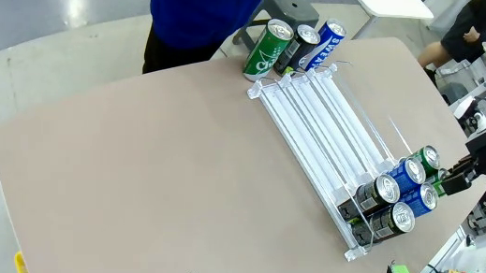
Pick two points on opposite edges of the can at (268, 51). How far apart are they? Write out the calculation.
Actual size ~ 4.8 cm
Endpoints: (256, 44), (278, 57)
Size in the image = sqrt((278 - 256)**2 + (57 - 44)**2) = 26 px
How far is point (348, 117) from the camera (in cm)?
74.2
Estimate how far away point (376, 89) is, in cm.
84.8
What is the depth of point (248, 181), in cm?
57.7
